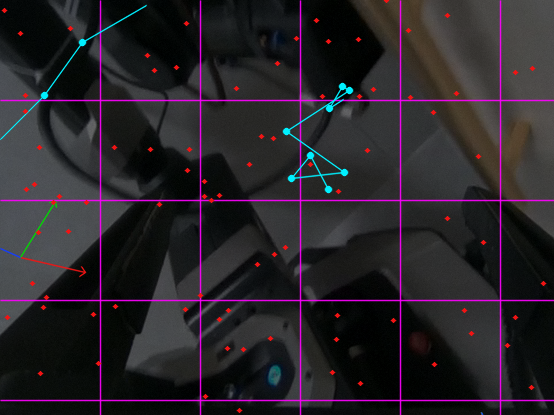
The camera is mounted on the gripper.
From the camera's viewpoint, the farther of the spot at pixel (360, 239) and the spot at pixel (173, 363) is the spot at pixel (360, 239).
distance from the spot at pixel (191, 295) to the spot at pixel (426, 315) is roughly 38 centimetres
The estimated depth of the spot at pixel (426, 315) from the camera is 61 centimetres.
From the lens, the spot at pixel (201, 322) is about 55 centimetres away.
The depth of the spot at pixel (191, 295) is 57 centimetres.
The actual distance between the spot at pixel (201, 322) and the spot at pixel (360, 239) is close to 34 centimetres.
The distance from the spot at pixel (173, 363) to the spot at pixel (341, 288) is 34 centimetres.
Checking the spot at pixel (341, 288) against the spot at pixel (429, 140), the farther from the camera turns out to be the spot at pixel (429, 140).
